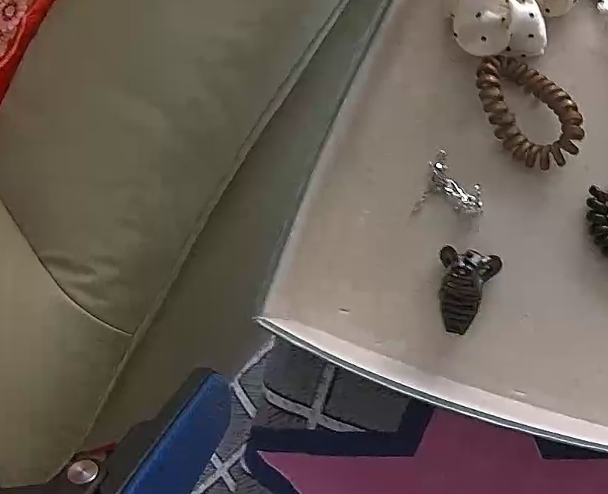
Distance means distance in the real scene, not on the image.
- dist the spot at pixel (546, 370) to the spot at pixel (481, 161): 10.1 cm
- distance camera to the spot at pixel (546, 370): 17.9 cm
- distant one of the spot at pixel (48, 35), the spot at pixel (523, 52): the spot at pixel (48, 35)
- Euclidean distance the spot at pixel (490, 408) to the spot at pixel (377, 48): 16.5 cm
